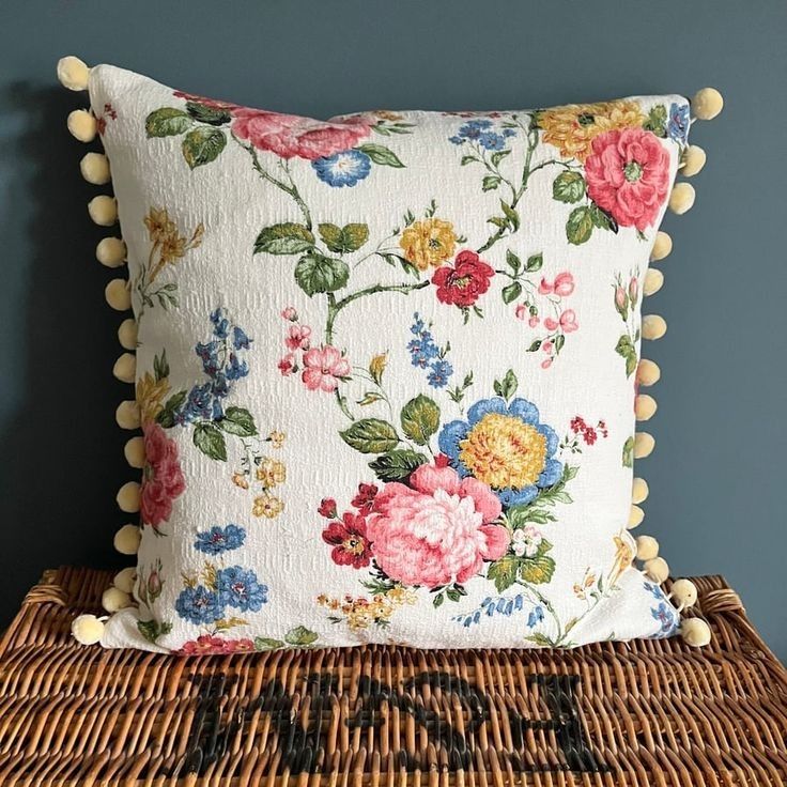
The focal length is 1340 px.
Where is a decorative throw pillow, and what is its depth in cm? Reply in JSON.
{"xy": [386, 368], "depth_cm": 92.9}
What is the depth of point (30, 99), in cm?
105.1
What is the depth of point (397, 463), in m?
0.931
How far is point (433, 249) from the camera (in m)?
0.932
